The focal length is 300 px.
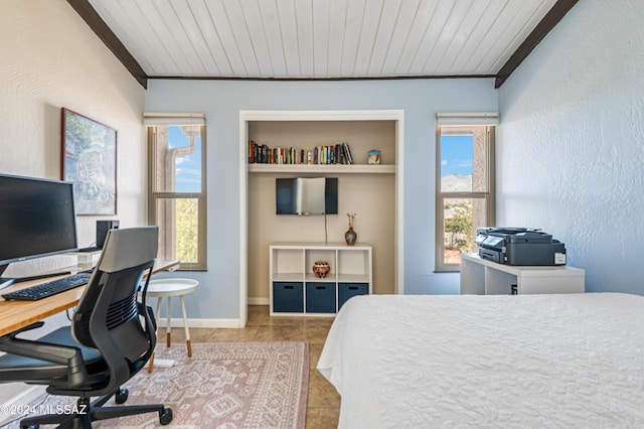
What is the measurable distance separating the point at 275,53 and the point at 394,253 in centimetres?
238

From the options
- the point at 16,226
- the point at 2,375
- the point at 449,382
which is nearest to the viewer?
the point at 449,382

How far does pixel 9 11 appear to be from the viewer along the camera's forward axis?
66.4 inches

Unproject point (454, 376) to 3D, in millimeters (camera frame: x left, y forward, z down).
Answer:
(-324, 736, 395)

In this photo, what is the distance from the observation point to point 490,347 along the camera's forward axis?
0.90m

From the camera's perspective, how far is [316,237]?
3.70 metres

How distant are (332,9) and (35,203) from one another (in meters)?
2.21

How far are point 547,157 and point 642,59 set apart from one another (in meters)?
0.79

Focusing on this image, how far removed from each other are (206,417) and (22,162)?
1803 millimetres

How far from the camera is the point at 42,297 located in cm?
127

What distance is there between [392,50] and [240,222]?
2.11 meters

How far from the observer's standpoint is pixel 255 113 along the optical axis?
118 inches

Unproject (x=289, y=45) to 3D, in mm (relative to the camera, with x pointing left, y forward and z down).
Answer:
(279, 2570, -1439)

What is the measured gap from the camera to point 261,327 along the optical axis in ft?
9.75

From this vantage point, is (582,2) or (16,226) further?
(582,2)

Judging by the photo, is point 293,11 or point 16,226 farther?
point 293,11

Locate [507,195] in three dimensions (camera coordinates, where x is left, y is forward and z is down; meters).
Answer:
(-1.73, 2.81, -0.17)

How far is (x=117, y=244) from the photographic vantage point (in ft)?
4.14

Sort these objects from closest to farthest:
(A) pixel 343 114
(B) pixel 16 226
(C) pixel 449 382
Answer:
(C) pixel 449 382
(B) pixel 16 226
(A) pixel 343 114

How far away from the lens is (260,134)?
12.1 feet

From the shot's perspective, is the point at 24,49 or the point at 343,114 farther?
the point at 343,114

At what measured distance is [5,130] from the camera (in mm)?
1661

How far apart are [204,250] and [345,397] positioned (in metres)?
2.42
